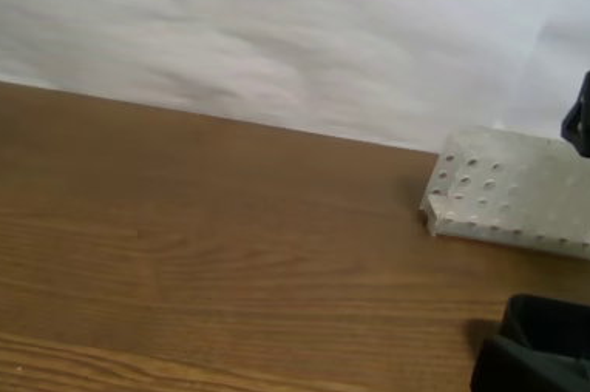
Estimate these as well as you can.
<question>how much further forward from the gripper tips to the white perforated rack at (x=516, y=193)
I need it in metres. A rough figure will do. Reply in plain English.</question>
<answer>The white perforated rack is 0.34 meters ahead.</answer>
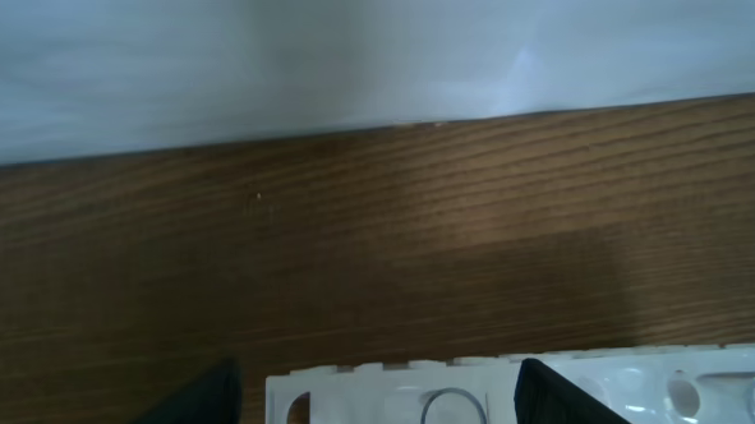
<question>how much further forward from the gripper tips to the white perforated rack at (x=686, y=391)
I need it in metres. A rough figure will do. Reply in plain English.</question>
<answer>The white perforated rack is 0.03 meters ahead.</answer>
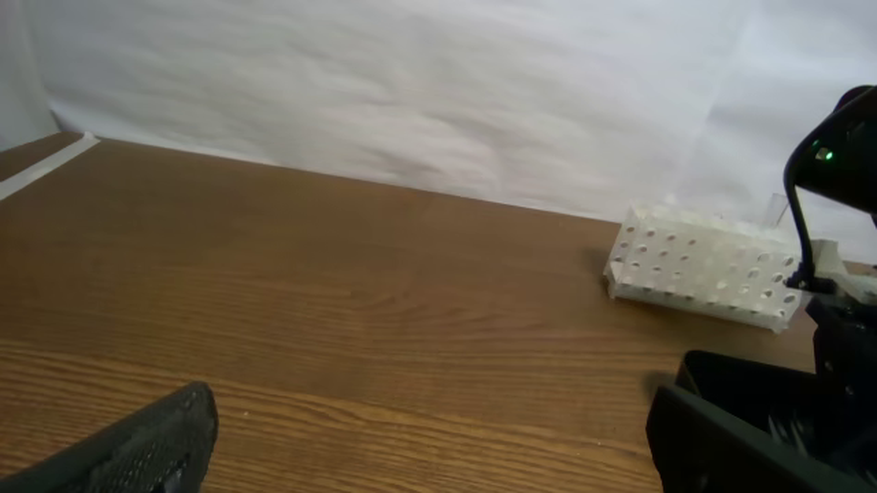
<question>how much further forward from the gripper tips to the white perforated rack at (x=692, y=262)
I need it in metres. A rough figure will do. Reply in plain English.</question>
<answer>The white perforated rack is 0.34 meters ahead.</answer>
